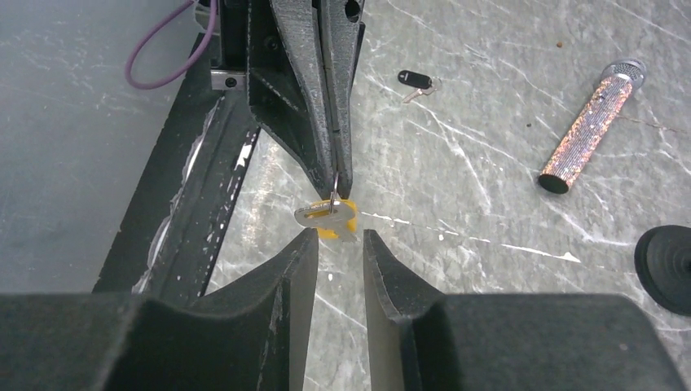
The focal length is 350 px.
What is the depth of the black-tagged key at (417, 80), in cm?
51.5
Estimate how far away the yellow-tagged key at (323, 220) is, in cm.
16.0
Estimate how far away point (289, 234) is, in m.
0.426
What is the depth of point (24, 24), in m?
0.493
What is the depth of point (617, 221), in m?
0.456
